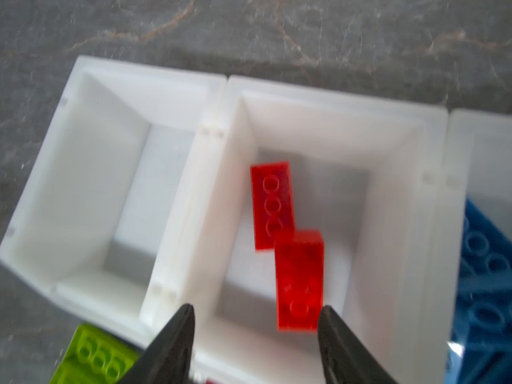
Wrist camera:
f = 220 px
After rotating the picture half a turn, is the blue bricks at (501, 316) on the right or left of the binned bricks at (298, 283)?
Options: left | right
left
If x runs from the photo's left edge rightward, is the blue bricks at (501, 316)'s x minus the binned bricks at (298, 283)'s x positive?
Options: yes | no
yes
